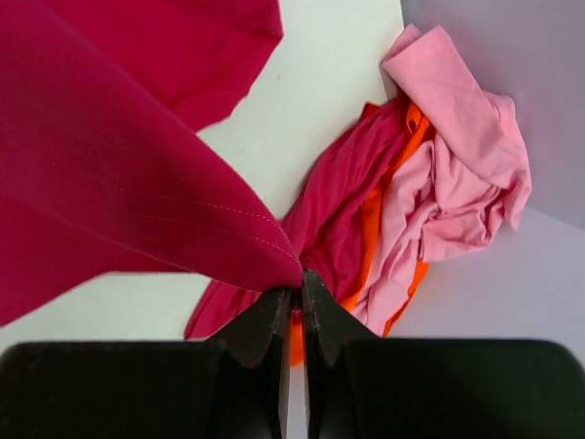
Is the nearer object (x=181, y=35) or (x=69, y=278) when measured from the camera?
(x=181, y=35)

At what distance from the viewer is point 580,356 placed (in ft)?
1.425

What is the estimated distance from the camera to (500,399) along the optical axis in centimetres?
3.0

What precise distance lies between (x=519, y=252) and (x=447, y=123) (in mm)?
229

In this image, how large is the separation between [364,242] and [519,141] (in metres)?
0.209

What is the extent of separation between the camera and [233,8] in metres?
0.267

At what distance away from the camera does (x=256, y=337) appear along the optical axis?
0.079 meters

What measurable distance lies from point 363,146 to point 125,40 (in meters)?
0.249

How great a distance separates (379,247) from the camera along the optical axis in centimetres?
42.7

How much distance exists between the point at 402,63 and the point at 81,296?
14.92 inches

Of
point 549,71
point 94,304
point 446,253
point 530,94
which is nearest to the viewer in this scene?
point 94,304

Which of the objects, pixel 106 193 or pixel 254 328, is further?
pixel 106 193

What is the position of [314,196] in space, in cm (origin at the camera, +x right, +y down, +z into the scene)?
(2.4, -2.5, 40.6)

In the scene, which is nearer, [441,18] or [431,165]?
[441,18]

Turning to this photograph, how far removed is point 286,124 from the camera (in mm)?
369

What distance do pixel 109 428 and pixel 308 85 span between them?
0.365 m

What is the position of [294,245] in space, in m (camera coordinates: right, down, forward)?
(0.002, 0.028, 0.406)

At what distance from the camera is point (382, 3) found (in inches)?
14.89

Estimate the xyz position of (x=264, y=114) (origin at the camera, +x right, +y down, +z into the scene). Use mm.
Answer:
(-25, -94, 345)

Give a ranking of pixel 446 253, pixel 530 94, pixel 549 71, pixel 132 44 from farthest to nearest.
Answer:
1. pixel 446 253
2. pixel 530 94
3. pixel 549 71
4. pixel 132 44

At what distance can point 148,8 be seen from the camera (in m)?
0.237

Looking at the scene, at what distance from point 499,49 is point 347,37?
0.512 ft

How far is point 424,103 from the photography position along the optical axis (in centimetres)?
41.6
